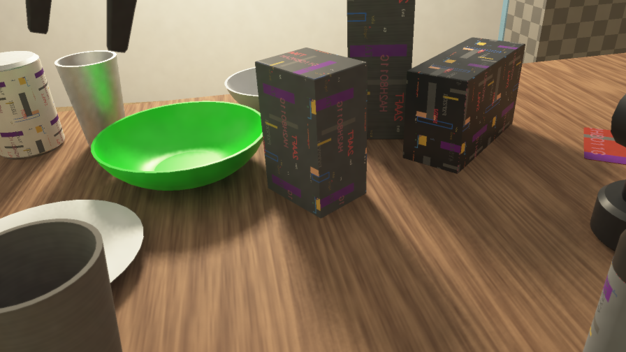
I'd like to know the distance between the can at x=26, y=108 and the box at x=460, y=102. No need to be exact.
About 468 mm
How far from the camera would you say the point at x=96, y=248 is? No need to be exact.
About 238 mm
Can you tell me whether the box at x=460, y=102 or the can at x=26, y=108 is closer to the camera?
The box
Would you say the point at x=3, y=239 is behind the point at x=176, y=116, depth-wise, from the camera's view? Yes or no?
No
Who's closer to the camera, the cup at x=93, y=89 or the point at x=19, y=298?
The point at x=19, y=298
How far back from the lens is the point at x=316, y=188? No need to be exact.
About 424 mm
distance from camera to the point at x=284, y=185? No need to be exact.
About 462 mm
